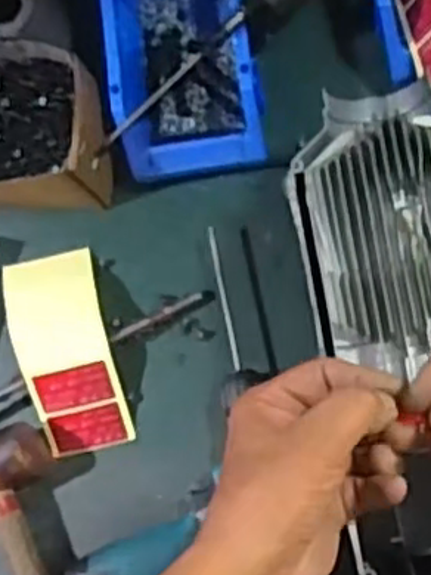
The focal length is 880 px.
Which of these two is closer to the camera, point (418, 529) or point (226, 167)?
point (418, 529)

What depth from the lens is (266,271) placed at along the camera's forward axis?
761 millimetres

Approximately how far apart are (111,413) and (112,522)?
9.5 centimetres

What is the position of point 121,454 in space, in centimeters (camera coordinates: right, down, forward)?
(-8.1, 14.4, 75.7)

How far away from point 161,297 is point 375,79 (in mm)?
259

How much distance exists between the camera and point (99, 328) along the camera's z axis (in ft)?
2.474

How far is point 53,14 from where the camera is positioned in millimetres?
829

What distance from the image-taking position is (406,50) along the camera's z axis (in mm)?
730

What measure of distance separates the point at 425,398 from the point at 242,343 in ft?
1.182

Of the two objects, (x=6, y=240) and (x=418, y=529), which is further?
(x=6, y=240)

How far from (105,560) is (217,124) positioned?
0.384m

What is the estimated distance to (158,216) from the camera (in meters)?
0.786

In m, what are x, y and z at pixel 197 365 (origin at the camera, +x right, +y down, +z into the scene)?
(-0.015, 0.068, 0.757)

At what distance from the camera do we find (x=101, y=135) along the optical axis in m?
0.750

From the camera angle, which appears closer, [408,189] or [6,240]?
[408,189]

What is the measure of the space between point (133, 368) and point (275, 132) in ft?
0.772

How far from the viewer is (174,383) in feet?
2.488

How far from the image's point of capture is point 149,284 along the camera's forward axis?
782 mm

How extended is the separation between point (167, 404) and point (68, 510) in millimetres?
125

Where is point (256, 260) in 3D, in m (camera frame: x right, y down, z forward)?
(0.036, -0.021, 0.764)

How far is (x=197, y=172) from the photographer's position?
765 millimetres
